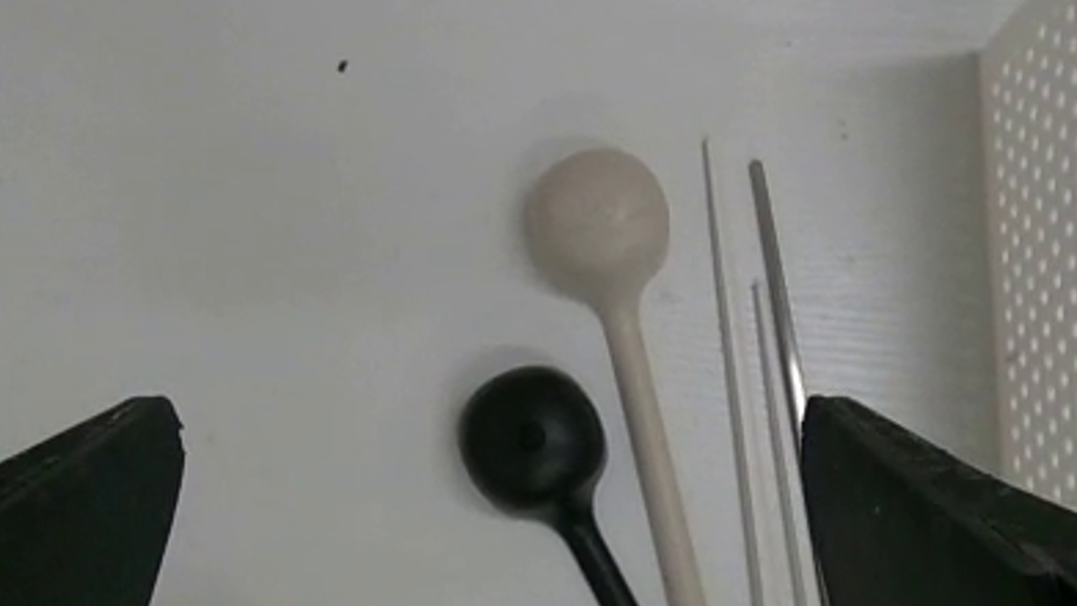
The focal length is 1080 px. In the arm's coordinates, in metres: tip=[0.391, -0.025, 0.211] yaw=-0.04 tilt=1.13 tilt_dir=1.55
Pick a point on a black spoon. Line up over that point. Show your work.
Black spoon: pixel (530, 425)
Spot straight below the gripper: (536, 497)
Offset right in the picture ≈ -0.001 m
Offset up in the picture ≈ 0.021 m
Picture right, in the arm's axes = (cos(yaw), sin(yaw)) = (cos(-0.04), sin(-0.04)) = (0.999, -0.040)
Picture up, in the arm's axes = (-sin(yaw), cos(yaw)) = (0.040, 0.999)
Move = offset right × picture right + offset up × picture up = -0.001 × (0.999, -0.040) + 0.021 × (0.040, 0.999) = (0.000, 0.021) m
Target = tip + move = (0.391, -0.025) + (0.000, 0.021) = (0.391, -0.004) m
Length of the move = √(0.000² + 0.021²) = 0.021 m
Lined up before moving (within 0.02 m)? 0.021 ≥ 0.02, so no
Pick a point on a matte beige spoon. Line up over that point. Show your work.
Matte beige spoon: pixel (599, 207)
Spot straight below the gripper: (536, 497)
Offset right in the picture ≈ 0.021 m
Offset up in the picture ≈ 0.087 m
Picture right, in the arm's axes = (cos(yaw), sin(yaw)) = (cos(-0.04), sin(-0.04)) = (0.999, -0.040)
Picture up, in the arm's axes = (-sin(yaw), cos(yaw)) = (0.040, 0.999)
Move = offset right × picture right + offset up × picture up = 0.021 × (0.999, -0.040) + 0.087 × (0.040, 0.999) = (0.024, 0.086) m
Target = tip + move = (0.391, -0.025) + (0.024, 0.086) = (0.415, 0.061) m
Length of the move = √(0.024² + 0.086²) = 0.089 m
Lined up before moving (within 0.02 m)? 0.089 ≥ 0.02, so no
